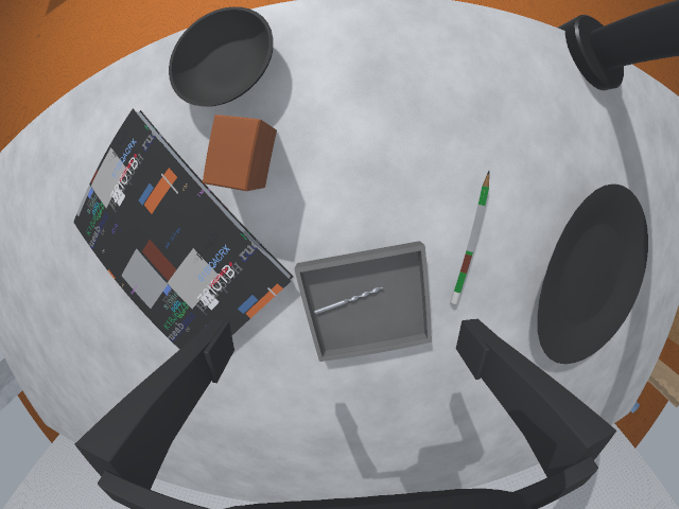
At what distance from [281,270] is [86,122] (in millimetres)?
279

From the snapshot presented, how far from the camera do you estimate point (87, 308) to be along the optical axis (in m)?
0.250

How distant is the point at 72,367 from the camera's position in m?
0.287

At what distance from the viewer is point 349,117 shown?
196 mm

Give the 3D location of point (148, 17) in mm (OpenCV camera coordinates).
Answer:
(-765, -948, 625)

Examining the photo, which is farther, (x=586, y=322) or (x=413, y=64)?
(x=586, y=322)

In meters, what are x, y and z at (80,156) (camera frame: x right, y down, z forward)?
(-0.287, -0.108, 0.198)

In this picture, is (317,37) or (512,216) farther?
(512,216)

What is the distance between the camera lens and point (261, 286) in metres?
0.221

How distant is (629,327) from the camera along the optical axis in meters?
0.256

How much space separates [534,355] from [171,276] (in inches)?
15.76

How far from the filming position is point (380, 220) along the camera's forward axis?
0.218 m

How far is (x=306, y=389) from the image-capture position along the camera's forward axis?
269 millimetres

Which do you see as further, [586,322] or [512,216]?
[586,322]

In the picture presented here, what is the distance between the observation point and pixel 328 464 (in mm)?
313

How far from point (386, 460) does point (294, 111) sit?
428mm

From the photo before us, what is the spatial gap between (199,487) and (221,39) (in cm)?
69.5

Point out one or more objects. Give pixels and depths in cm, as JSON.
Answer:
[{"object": "pencil", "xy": [471, 241], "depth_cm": 21.6}, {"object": "block", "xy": [239, 153], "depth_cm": 15.9}, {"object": "tray", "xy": [370, 313], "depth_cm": 23.8}, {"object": "book", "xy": [173, 238], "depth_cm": 21.0}, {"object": "bowl", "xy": [221, 56], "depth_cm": 17.5}, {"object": "plate", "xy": [593, 275], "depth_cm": 22.7}]
